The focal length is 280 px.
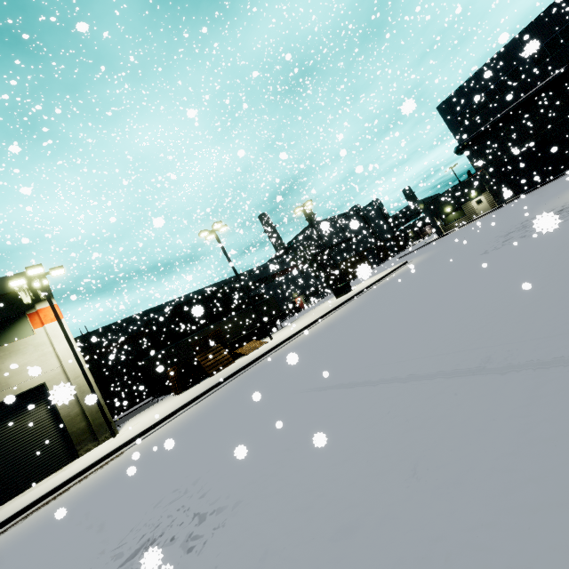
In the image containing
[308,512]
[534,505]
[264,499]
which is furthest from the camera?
[264,499]

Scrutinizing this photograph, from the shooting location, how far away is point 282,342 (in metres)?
16.9

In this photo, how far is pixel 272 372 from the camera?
10766 mm

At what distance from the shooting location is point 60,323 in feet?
50.8

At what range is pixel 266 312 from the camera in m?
32.4

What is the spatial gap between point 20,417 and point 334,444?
19.0 m

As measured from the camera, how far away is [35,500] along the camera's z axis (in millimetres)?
9711

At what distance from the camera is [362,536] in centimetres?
223

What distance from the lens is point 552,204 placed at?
14273 mm

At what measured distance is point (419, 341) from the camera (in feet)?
18.6

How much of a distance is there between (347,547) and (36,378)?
19669mm

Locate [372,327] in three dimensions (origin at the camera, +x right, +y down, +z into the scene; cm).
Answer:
(280, 136, 899)

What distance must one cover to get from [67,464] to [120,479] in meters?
11.5

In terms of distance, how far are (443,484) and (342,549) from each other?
36.9 inches

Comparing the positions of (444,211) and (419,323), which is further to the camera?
(444,211)

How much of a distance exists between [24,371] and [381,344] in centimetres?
1887

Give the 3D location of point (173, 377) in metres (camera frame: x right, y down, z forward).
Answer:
(-7.64, 6.41, 19.64)

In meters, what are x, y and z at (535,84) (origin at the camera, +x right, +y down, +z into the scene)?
(26.48, -21.05, 30.00)

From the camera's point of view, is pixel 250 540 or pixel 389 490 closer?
pixel 389 490

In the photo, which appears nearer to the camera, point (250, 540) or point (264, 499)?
point (250, 540)

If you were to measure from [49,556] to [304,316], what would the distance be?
25174 mm

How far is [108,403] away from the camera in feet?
113

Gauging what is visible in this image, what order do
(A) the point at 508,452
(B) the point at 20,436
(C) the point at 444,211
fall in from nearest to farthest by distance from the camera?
(A) the point at 508,452
(B) the point at 20,436
(C) the point at 444,211
